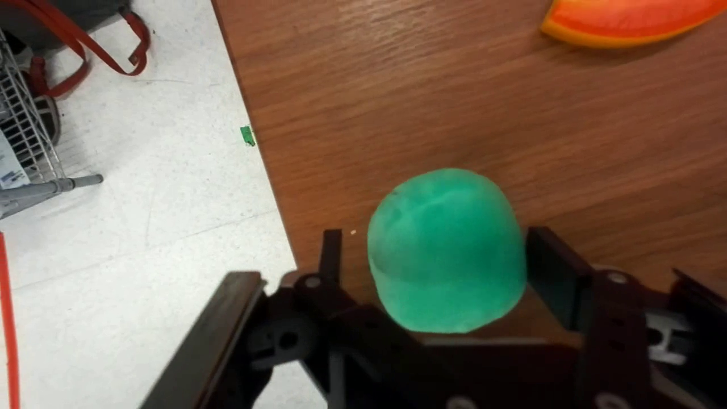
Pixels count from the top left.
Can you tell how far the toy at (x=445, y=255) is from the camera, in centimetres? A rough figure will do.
Approx. 14 cm
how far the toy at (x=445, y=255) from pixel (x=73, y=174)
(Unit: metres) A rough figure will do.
Approx. 1.22 m
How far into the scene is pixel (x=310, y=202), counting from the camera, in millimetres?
Approx. 208 mm
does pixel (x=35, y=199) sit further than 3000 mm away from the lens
No
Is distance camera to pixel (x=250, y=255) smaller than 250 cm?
Yes
